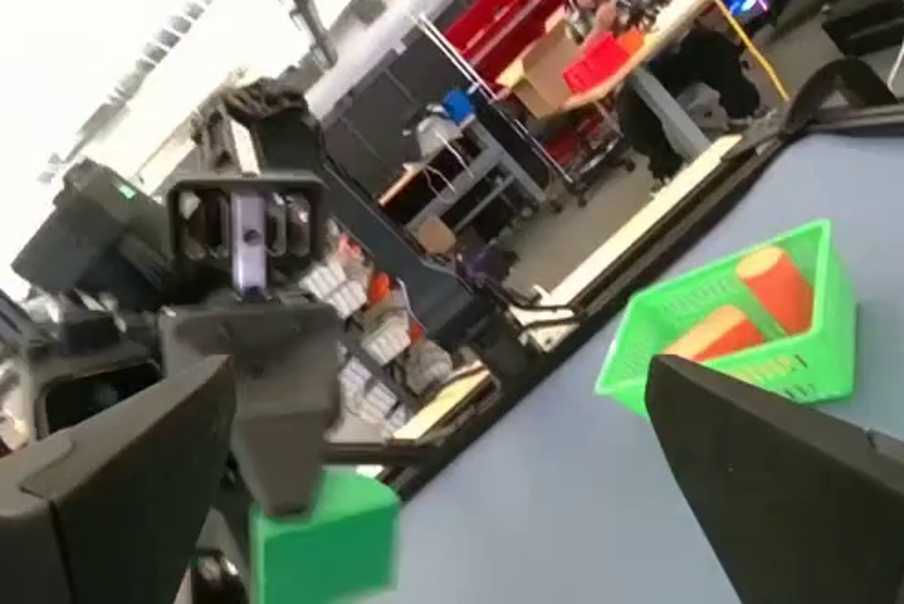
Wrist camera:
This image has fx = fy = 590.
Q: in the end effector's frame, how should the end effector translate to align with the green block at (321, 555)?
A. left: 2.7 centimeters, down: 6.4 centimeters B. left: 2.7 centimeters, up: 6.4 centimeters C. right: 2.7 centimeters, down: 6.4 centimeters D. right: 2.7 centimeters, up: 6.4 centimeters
A
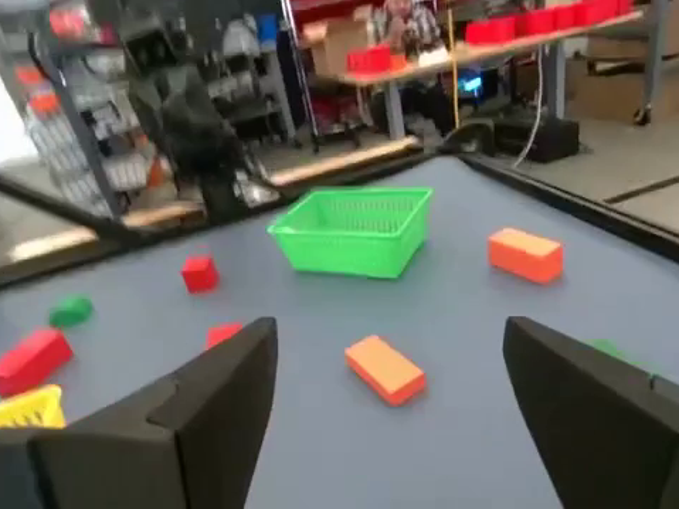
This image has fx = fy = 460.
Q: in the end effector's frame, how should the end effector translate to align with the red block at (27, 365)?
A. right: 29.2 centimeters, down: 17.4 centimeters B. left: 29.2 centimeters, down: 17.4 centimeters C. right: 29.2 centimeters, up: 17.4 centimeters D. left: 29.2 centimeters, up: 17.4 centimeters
B
